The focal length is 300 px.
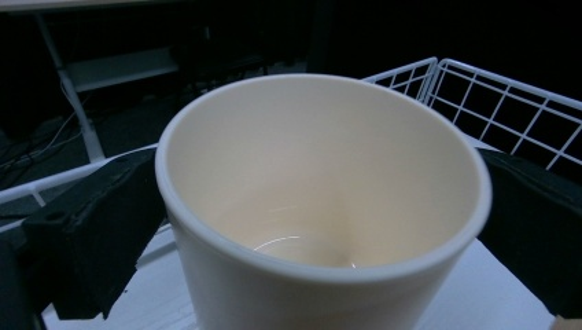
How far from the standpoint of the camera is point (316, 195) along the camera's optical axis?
0.490 feet

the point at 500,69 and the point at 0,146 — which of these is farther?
the point at 0,146

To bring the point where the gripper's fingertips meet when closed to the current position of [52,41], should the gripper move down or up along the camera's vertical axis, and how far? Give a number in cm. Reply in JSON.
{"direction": "up", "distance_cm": 55.7}

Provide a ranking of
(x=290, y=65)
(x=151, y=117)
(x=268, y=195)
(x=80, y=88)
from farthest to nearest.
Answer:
(x=290, y=65) → (x=151, y=117) → (x=80, y=88) → (x=268, y=195)

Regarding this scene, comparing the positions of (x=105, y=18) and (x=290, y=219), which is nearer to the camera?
(x=290, y=219)

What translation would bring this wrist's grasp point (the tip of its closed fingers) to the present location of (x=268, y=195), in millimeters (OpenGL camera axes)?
(-21, -13, -33)

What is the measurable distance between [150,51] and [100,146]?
0.580m

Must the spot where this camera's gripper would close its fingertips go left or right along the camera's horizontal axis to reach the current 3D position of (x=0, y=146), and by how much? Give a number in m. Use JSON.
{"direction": "left", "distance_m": 1.531}

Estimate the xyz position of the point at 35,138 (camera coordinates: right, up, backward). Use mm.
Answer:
(-1411, 149, -1626)

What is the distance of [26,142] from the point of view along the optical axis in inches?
62.80

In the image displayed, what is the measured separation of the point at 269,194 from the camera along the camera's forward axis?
5.68 inches

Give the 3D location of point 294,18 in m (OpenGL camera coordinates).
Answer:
(0.020, 0.925, -1.874)

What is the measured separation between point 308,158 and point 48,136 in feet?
6.653

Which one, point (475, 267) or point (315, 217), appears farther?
point (475, 267)

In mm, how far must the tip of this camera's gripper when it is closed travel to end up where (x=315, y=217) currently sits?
49

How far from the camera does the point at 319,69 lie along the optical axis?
3.824 feet

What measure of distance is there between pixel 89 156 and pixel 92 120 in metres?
0.355

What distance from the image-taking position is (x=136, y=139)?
1657 mm

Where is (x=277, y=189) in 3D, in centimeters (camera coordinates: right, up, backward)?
(-0.6, -1.2, -14.5)

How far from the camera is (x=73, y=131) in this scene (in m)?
1.686

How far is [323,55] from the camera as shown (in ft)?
3.675

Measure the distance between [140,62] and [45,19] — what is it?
0.440 m

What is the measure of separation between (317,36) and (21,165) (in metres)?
1.554

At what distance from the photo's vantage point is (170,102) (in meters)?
1.979

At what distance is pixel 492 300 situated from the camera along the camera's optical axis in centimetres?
32.3

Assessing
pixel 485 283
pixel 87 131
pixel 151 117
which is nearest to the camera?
pixel 485 283

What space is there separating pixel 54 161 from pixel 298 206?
181.4 cm
